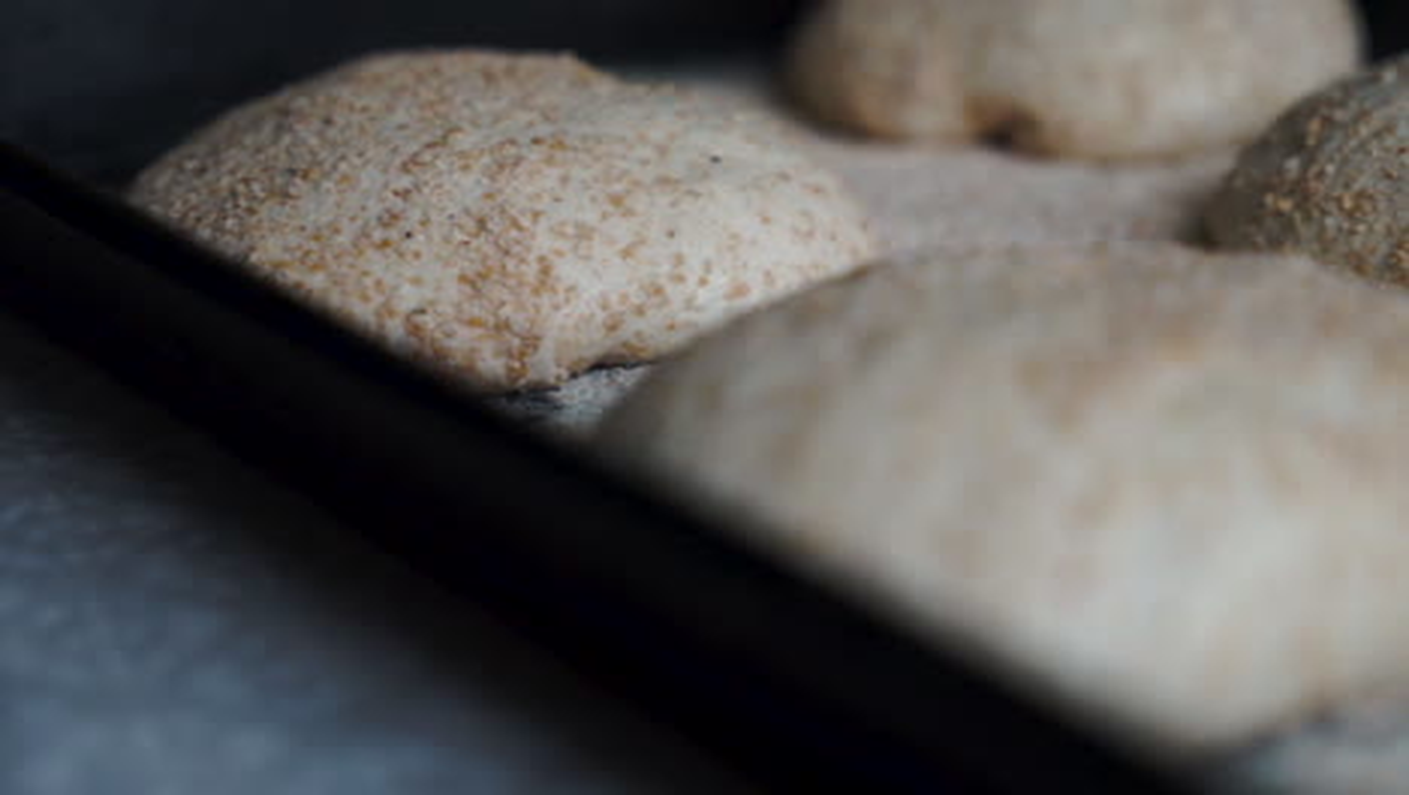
Query: Length of the round dough ball seen at (510, 209)?
Result: 0.105 meters.
